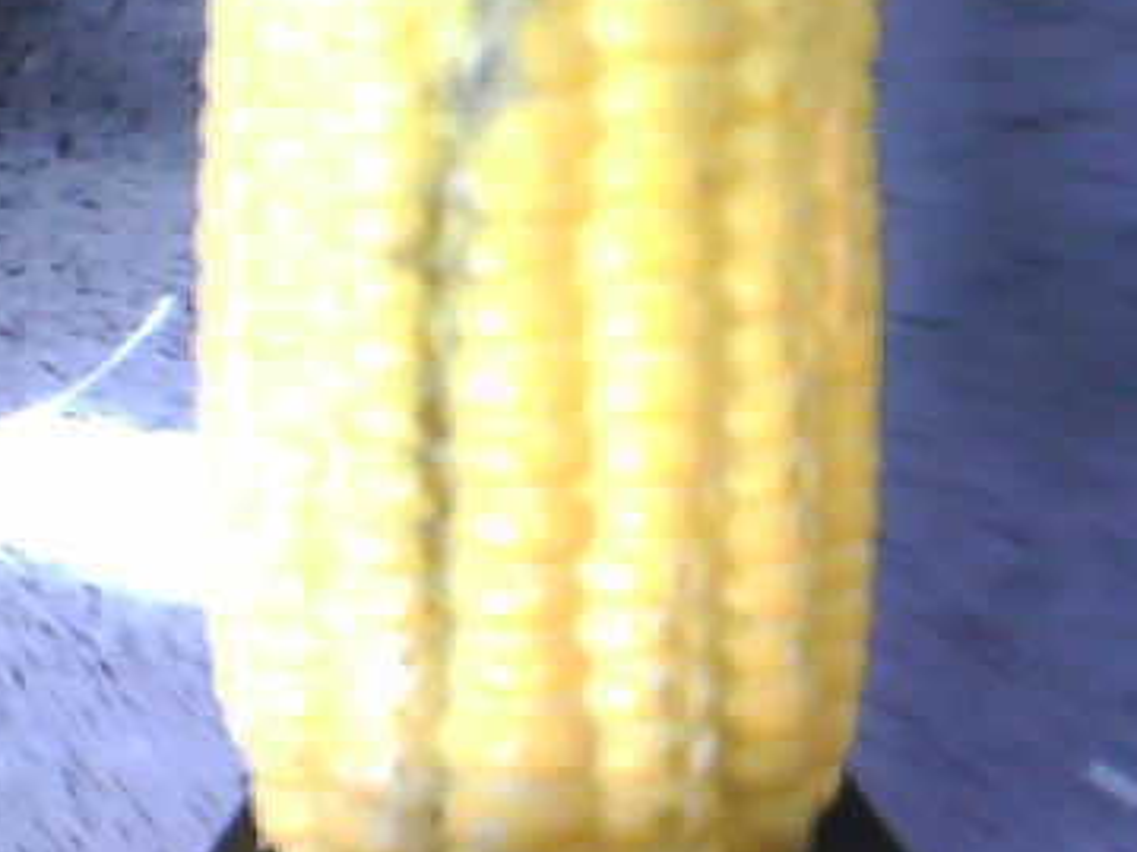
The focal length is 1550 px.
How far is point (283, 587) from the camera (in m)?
0.086
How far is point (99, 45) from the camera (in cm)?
19.7
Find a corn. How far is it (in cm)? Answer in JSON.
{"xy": [539, 346], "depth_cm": 8.2}
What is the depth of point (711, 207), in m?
0.083
